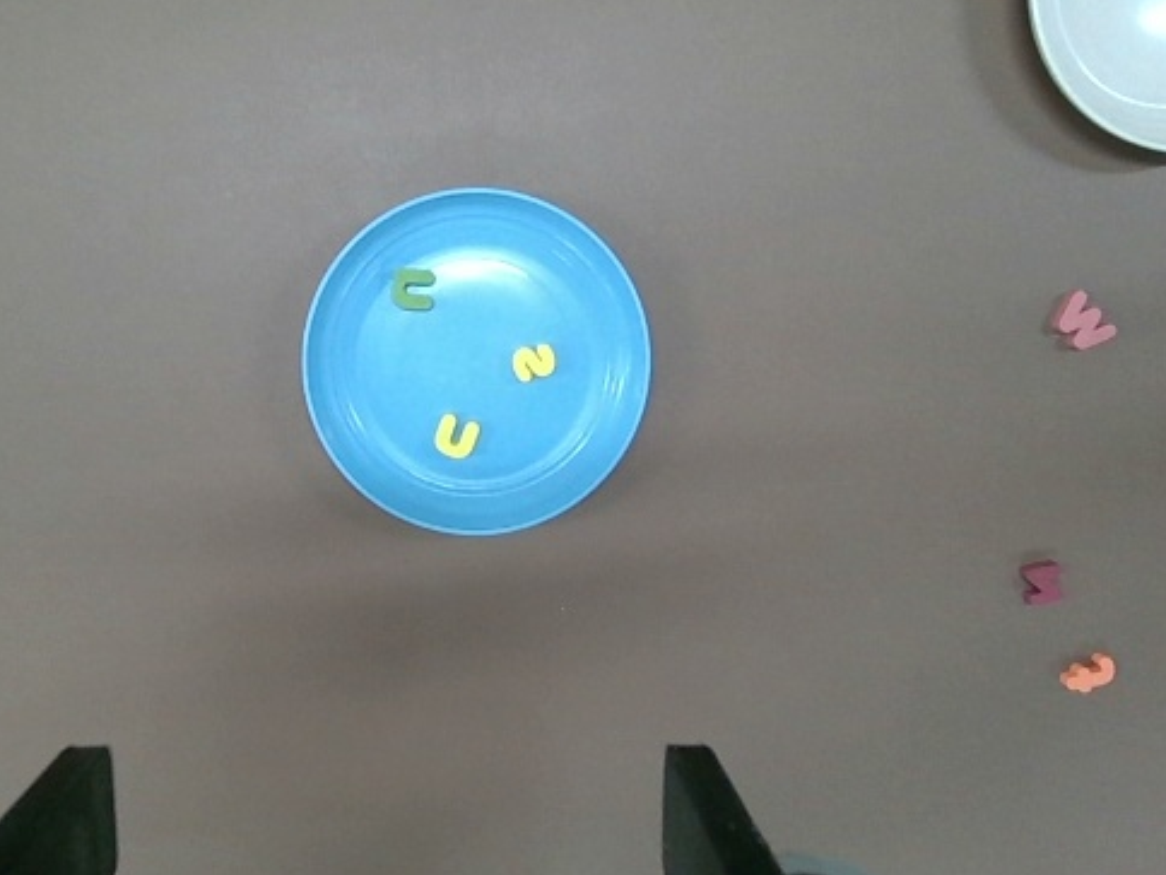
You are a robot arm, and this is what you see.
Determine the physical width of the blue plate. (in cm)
19.5
